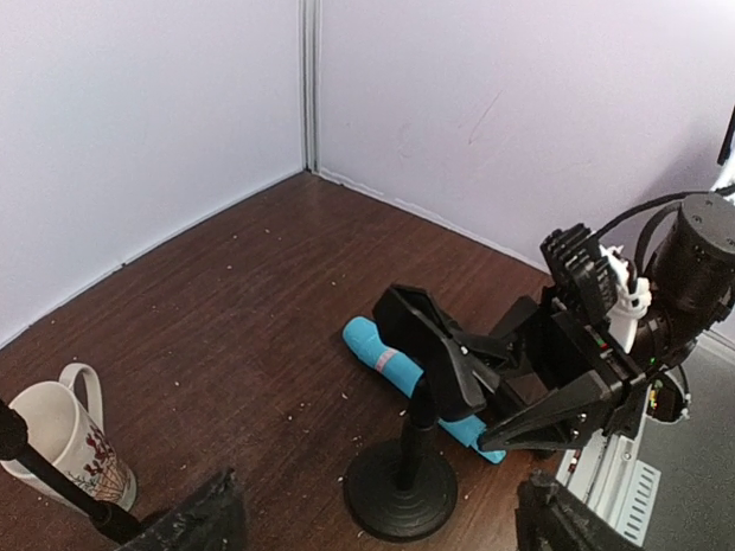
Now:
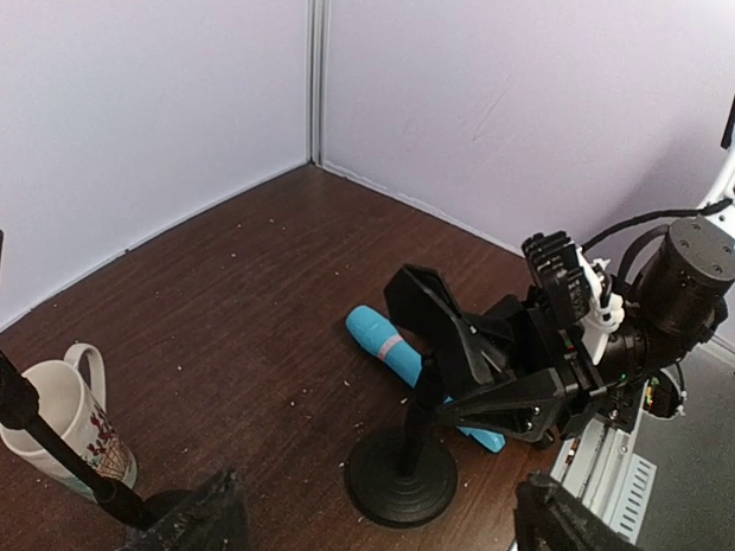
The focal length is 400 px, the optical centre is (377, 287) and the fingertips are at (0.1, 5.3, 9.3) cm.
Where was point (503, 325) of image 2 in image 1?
[496, 343]
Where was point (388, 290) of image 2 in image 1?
[376, 311]
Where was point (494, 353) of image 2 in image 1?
[487, 373]
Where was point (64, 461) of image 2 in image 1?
[58, 487]
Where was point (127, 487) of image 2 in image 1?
[123, 509]
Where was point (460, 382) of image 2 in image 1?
[451, 404]
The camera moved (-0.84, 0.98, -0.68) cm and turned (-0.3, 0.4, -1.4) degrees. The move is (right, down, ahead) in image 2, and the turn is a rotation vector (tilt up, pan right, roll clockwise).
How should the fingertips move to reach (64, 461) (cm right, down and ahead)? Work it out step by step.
Same point in image 1: (58, 487)
Lens distortion: too large to triangulate
Depth ≈ 15.4 cm
Right of the camera ≈ -16.7 cm
Down from the camera ≈ 9.3 cm
Offset = (right, down, depth) - fingertips = (-16.7, 9.3, 15.4) - (0.1, 5.3, 9.3) = (-16.8, 4.0, 6.1) cm
If I closed now, would that point be between the fingertips? no
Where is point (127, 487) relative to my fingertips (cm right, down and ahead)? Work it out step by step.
Same point in image 1: (123, 509)
Lens distortion: too large to triangulate
Depth ≈ 20.5 cm
Right of the camera ≈ -16.5 cm
Down from the camera ≈ 13.2 cm
Offset = (right, down, depth) - fingertips = (-16.5, 13.2, 20.5) - (0.1, 5.3, 9.3) = (-16.6, 7.9, 11.2) cm
If I closed now, would that point be between the fingertips? no
